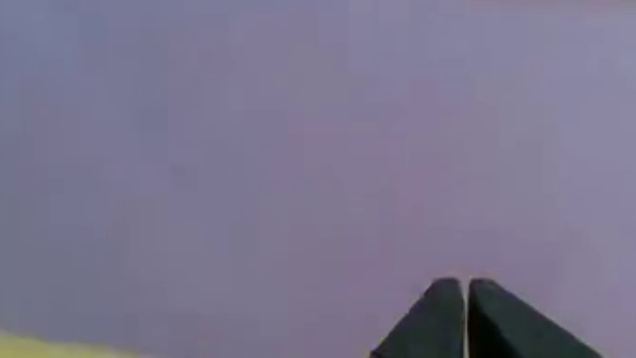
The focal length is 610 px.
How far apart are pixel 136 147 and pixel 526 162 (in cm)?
11.6

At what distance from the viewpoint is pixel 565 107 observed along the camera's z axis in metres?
0.20

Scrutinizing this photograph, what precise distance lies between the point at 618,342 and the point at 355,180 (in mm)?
95

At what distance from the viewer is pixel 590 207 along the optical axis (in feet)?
0.61

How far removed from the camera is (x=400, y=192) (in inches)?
7.08

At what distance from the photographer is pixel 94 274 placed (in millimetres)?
164

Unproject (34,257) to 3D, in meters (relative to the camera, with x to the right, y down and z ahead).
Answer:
(-0.070, 0.020, 0.164)

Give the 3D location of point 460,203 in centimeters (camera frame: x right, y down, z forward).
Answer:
(4.3, 0.7, 18.1)

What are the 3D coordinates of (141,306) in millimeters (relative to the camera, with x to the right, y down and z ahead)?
(-44, 33, 163)

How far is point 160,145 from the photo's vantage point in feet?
0.58

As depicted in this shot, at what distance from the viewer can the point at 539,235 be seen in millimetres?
181

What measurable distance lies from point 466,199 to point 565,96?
0.05 m

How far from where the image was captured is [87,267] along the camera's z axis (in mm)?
165

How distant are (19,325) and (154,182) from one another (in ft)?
0.15

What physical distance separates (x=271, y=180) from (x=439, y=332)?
0.10 m

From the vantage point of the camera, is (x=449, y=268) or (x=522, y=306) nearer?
(x=522, y=306)

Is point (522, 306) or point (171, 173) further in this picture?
point (171, 173)

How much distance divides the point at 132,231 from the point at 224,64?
0.06 meters

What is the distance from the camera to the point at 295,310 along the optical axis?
0.17 m

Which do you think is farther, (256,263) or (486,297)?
(256,263)

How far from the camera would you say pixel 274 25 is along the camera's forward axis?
0.629 ft
